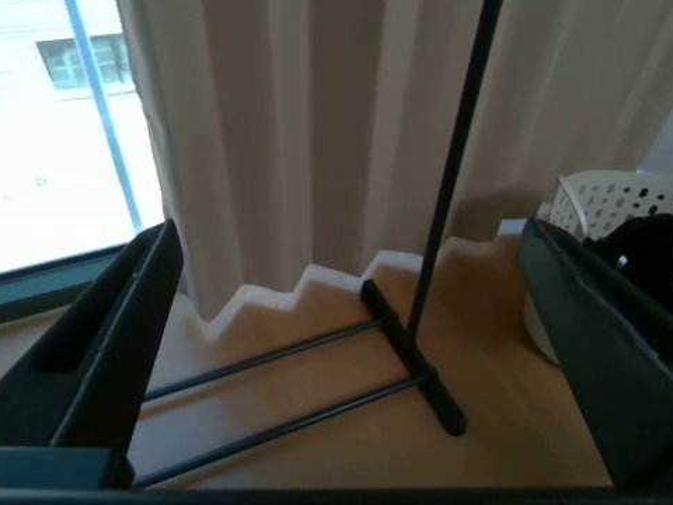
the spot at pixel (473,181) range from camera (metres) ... 1.18
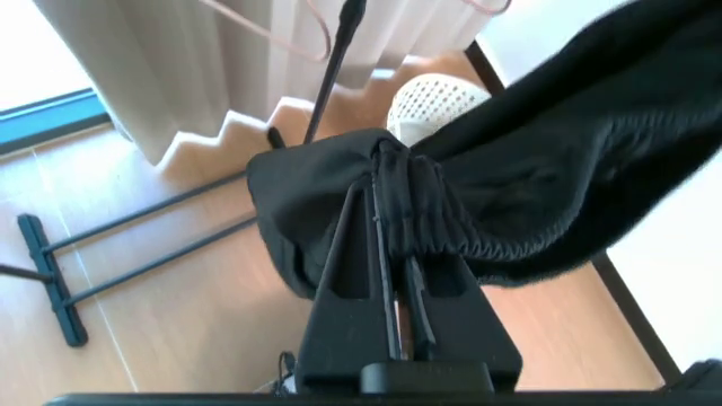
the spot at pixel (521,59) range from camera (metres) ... 1.48
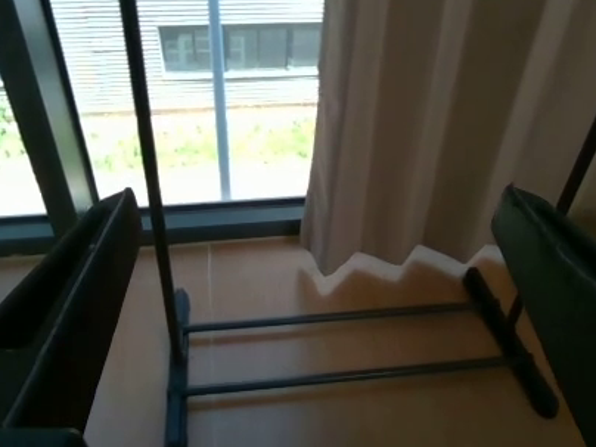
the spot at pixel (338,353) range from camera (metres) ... 1.15
